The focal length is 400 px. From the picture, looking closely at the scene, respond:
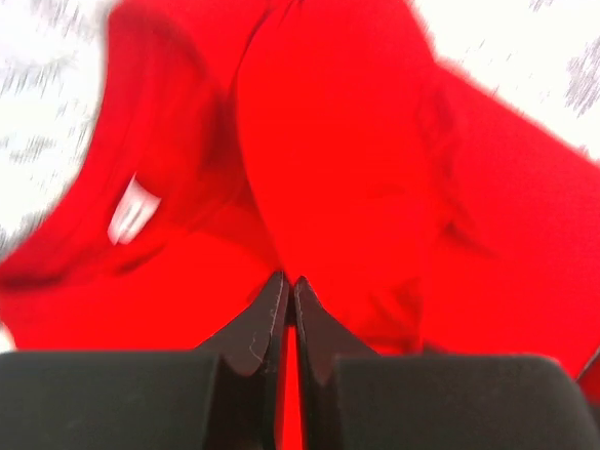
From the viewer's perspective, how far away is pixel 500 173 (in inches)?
12.49

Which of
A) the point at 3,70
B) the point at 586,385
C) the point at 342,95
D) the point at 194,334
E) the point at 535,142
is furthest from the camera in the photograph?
the point at 586,385

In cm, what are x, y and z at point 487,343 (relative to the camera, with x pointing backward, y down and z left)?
(-39.9, 11.9, -18.7)

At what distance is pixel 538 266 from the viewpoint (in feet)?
1.253

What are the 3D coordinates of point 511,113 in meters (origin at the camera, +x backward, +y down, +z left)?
(-0.298, -0.082, -0.155)

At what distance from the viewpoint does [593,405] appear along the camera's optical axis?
0.576 feet

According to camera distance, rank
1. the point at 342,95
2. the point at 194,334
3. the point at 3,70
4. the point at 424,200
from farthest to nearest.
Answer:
the point at 424,200
the point at 194,334
the point at 342,95
the point at 3,70

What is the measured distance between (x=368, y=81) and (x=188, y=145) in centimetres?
11.2

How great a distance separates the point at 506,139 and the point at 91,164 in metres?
0.284

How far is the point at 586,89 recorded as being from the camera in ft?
1.042

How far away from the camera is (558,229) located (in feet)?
1.216

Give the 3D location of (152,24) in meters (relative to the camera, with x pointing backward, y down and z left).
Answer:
(-0.188, -0.094, 0.069)

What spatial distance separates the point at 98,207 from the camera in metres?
0.212

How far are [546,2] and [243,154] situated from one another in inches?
8.98

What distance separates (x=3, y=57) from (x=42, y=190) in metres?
0.063

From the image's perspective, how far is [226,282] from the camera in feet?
0.845

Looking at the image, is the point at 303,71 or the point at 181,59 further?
the point at 303,71

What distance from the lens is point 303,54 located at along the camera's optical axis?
0.723 feet

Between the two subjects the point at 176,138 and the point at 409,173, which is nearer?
the point at 176,138

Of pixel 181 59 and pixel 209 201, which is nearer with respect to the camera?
pixel 181 59

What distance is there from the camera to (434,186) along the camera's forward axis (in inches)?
11.60

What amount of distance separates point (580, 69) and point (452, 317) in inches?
8.75

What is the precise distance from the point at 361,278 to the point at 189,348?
13.0 centimetres
